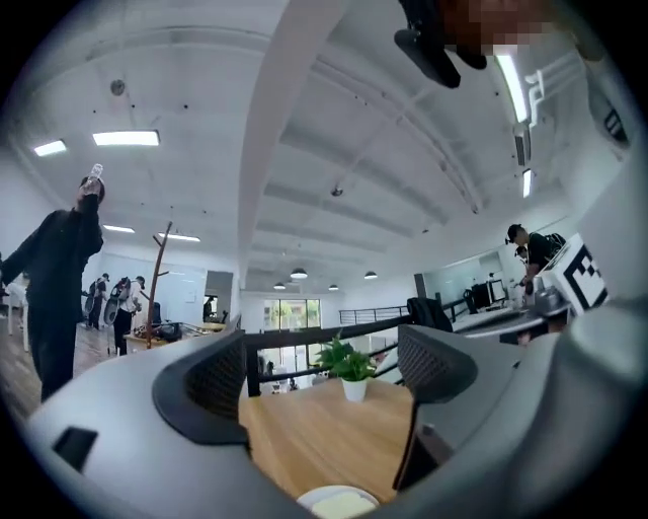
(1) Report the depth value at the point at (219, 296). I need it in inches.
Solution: about 181.7 inches
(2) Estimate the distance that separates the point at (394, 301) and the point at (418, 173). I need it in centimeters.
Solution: about 539.0 centimeters
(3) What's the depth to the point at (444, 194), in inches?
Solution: about 130.2 inches
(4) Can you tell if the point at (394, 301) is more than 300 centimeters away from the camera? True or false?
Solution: true
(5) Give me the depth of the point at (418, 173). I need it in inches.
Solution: about 110.1 inches
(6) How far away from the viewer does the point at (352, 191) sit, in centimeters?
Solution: about 343.3 centimeters
